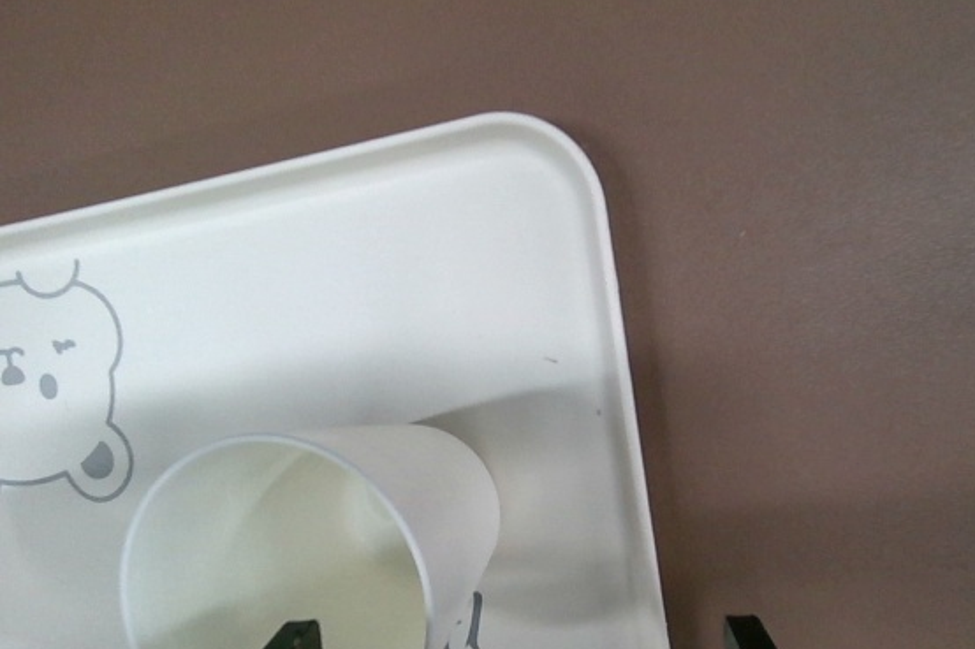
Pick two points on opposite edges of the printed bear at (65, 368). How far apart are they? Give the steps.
Actual span ≈ 7.4 cm
Edges: (65, 284), (65, 479)
Apparent span = 479 - 284 = 195 px
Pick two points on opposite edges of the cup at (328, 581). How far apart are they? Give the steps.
Actual span ≈ 7.3 cm
Edges: (148, 492), (446, 639)
Apparent span = sqrt((446 - 148)^2 + (639 - 492)^2) = 332 px
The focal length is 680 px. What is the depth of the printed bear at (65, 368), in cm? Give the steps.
Distance from the camera = focal length * actual span / apparent span = 680 * 7.4 / 195 = 25.8 cm
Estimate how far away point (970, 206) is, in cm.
19.1
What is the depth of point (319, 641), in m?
0.148
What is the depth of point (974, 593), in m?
0.199
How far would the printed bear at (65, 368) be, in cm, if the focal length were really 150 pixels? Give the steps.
Distance from the camera = focal length * actual span / apparent span = 150 * 7.4 / 195 = 5.7 cm
